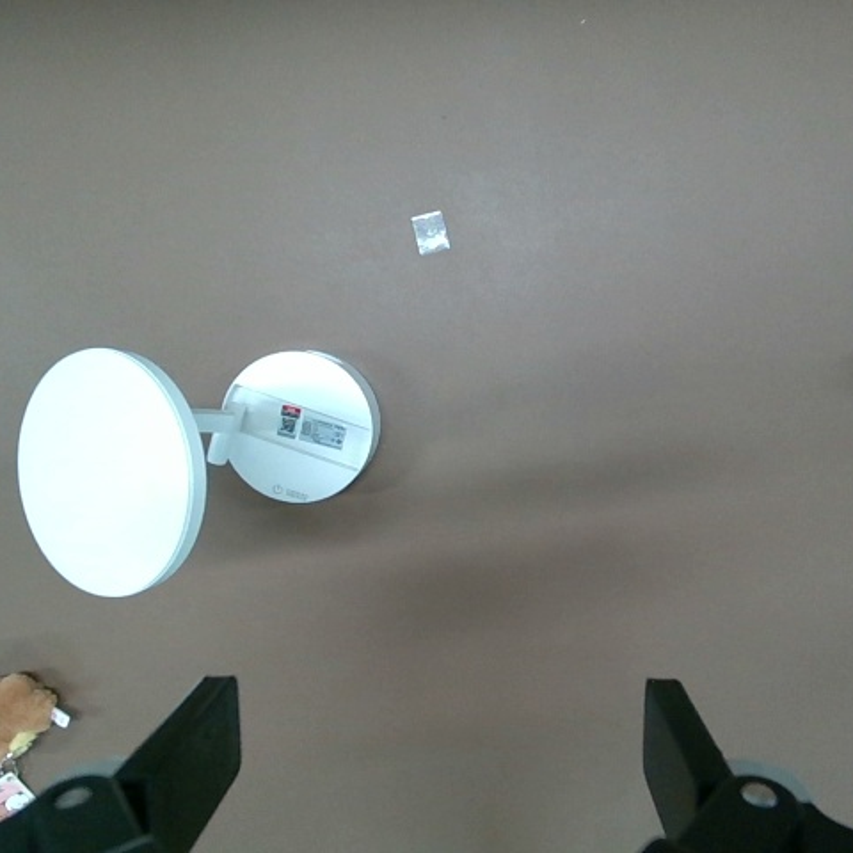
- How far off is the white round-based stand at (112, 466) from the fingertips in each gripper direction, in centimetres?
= 16.4 left; 3.4 up; 15.7 forward
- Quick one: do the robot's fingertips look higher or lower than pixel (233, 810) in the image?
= higher
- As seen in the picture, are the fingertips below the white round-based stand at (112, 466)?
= yes
